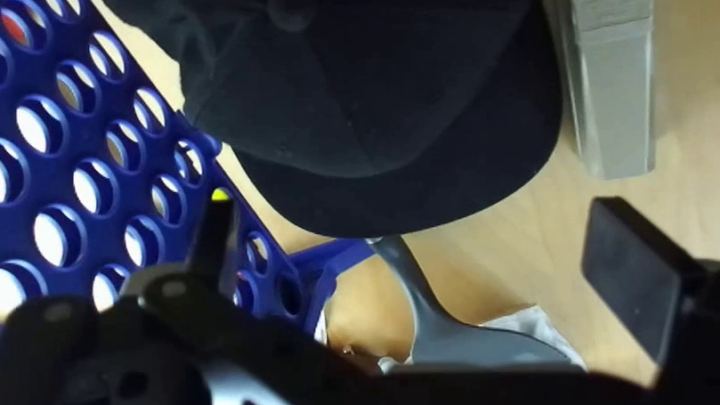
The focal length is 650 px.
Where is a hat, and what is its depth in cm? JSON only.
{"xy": [358, 40], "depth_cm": 22.8}
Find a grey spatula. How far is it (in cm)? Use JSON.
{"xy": [465, 333], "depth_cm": 41.8}
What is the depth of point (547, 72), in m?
0.324
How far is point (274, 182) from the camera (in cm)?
38.3
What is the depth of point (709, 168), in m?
0.357
